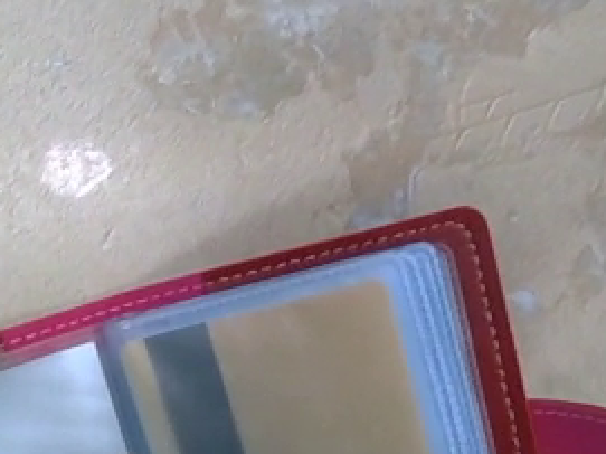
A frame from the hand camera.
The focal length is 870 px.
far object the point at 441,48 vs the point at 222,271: the point at 441,48
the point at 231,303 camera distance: 6.6 inches
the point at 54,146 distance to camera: 7.0 inches
